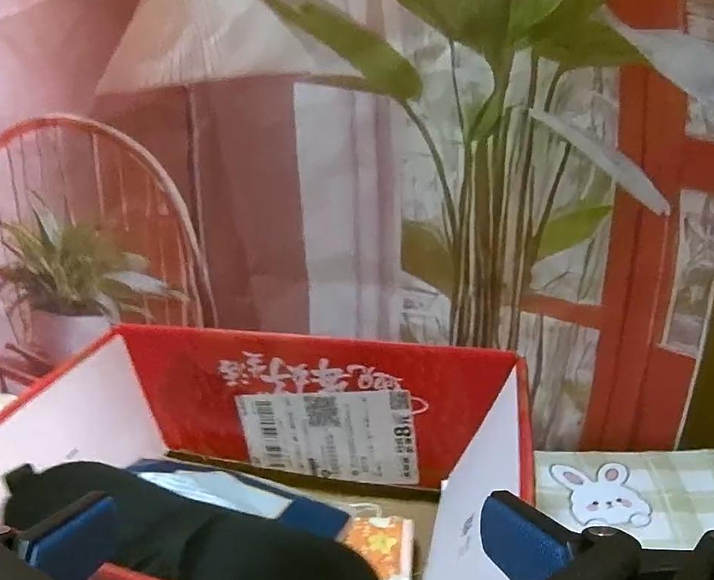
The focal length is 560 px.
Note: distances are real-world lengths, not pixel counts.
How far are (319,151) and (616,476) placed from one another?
37.9 cm

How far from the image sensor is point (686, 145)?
15.52 inches

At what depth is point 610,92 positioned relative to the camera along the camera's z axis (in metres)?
0.400

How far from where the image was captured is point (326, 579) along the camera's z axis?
0.776ft

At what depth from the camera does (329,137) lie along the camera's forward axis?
47.9cm

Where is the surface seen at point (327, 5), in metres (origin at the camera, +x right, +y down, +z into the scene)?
(-0.020, -0.248, 0.437)

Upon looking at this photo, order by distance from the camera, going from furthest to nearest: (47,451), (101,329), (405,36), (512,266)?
(101,329) > (512,266) > (405,36) > (47,451)

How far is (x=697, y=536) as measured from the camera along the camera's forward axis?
327 millimetres

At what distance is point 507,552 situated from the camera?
0.372 ft

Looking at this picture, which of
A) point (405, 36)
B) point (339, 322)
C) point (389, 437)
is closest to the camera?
point (389, 437)

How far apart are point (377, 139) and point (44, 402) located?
336 mm

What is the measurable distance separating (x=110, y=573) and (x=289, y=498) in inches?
7.24

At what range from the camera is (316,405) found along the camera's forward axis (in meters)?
0.381

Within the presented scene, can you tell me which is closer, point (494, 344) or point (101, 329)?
point (494, 344)

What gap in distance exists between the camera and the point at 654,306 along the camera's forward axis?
44.5cm

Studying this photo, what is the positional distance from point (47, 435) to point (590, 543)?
339 millimetres

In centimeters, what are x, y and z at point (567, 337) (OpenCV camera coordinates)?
(18.9, 3.8, 47.3)

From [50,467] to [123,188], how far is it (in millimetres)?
332

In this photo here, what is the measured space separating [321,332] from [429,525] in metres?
0.249

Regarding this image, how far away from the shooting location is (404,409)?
36.6cm

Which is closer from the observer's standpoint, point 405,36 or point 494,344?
point 405,36

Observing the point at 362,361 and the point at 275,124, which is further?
the point at 275,124

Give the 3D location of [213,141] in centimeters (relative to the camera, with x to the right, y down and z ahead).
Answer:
(-13.4, -14.5, 50.8)
